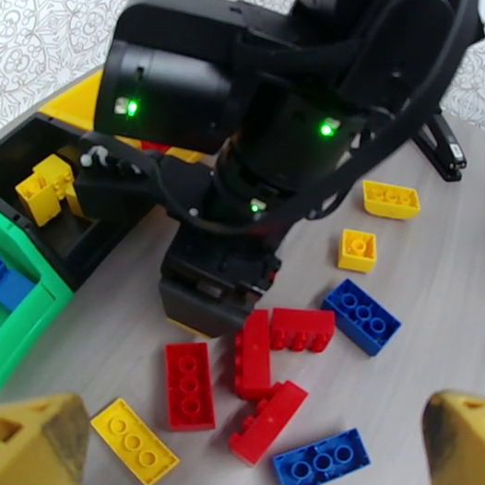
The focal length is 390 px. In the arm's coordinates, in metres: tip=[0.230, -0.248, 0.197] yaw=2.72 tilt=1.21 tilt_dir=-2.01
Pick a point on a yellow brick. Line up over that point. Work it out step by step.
Yellow brick: at (146, 455)
Going straight down, the gripper lands at: (236, 482)
Error right in the picture ≈ -0.064 m
Error up in the picture ≈ 0.014 m
Picture right, in the arm's axes = (cos(yaw), sin(yaw)) = (cos(2.72), sin(2.72)) = (-0.912, 0.409)
Picture up, in the arm's axes = (-sin(yaw), cos(yaw)) = (-0.409, -0.912)
Move = error right · picture right + error up · picture up = -0.064 · (-0.912, 0.409) + 0.014 · (-0.409, -0.912) = (0.053, -0.039) m
Goal = tip + move = (0.230, -0.248) + (0.053, -0.039) = (0.283, -0.287) m
Length of the move = √(0.053² + (-0.039)²) = 0.066 m
Lined up before the move (within 0.02 m)? 0.066 ≥ 0.02, so no
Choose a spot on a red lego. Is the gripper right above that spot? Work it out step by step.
Red lego: at (261, 429)
Going straight down, the gripper lands at: (236, 482)
Error right in the picture ≈ 0.016 m
Error up in the picture ≈ 0.036 m
Picture right, in the arm's axes = (cos(yaw), sin(yaw)) = (cos(2.72), sin(2.72)) = (-0.912, 0.409)
Picture up, in the arm's axes = (-sin(yaw), cos(yaw)) = (-0.409, -0.912)
Move = error right · picture right + error up · picture up = 0.016 · (-0.912, 0.409) + 0.036 · (-0.409, -0.912) = (-0.029, -0.026) m
Goal = tip + move = (0.230, -0.248) + (-0.029, -0.026) = (0.201, -0.274) m
Length of the move = √((-0.029)² + (-0.026)²) = 0.039 m
Lined up (within 0.02 m)? 0.039 ≥ 0.02, so no
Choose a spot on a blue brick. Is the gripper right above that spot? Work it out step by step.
Blue brick: at (361, 318)
Going straight down, the gripper lands at: (236, 482)
Error right in the picture ≈ 0.101 m
Error up in the picture ≈ 0.125 m
Picture right, in the arm's axes = (cos(yaw), sin(yaw)) = (cos(2.72), sin(2.72)) = (-0.912, 0.409)
Picture up, in the arm's axes = (-sin(yaw), cos(yaw)) = (-0.409, -0.912)
Move = error right · picture right + error up · picture up = 0.101 · (-0.912, 0.409) + 0.125 · (-0.409, -0.912) = (-0.143, -0.073) m
Goal = tip + move = (0.230, -0.248) + (-0.143, -0.073) = (0.087, -0.321) m
Length of the move = √((-0.143)² + (-0.073)²) = 0.161 m
Lined up (within 0.02 m)? 0.161 ≥ 0.02, so no
